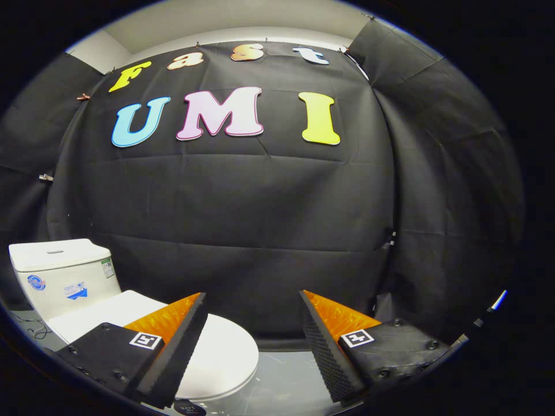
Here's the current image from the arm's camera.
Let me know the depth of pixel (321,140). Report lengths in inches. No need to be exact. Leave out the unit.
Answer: 27
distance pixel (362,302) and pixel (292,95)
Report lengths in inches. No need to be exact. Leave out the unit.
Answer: 43
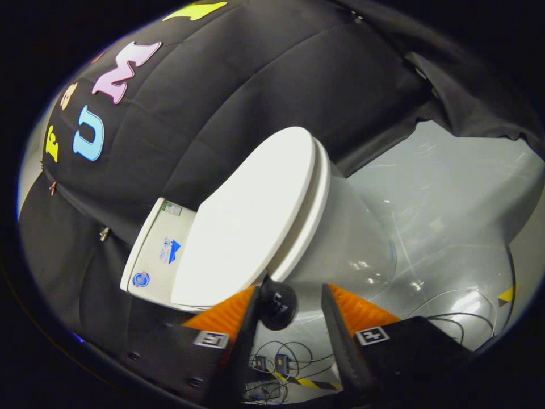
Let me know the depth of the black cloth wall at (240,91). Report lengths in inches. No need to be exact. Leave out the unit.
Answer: 20
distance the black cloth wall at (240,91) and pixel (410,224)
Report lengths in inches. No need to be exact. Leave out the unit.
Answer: 28
